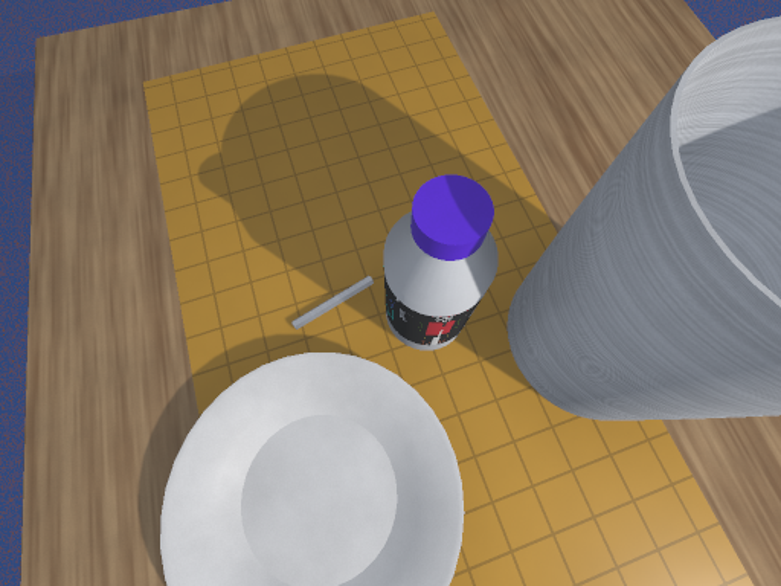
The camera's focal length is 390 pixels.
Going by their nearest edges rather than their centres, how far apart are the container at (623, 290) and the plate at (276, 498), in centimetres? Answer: Approx. 6.2 cm
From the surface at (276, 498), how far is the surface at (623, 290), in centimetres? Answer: Approx. 20.1 cm
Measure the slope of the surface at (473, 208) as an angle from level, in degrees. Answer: Approx. 0°
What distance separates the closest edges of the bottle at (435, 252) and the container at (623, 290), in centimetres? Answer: Approx. 2.5 cm
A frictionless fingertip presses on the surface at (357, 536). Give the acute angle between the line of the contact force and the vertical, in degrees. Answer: Approx. 0°
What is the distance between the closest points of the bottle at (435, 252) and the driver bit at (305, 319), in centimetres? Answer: Approx. 1.3 cm
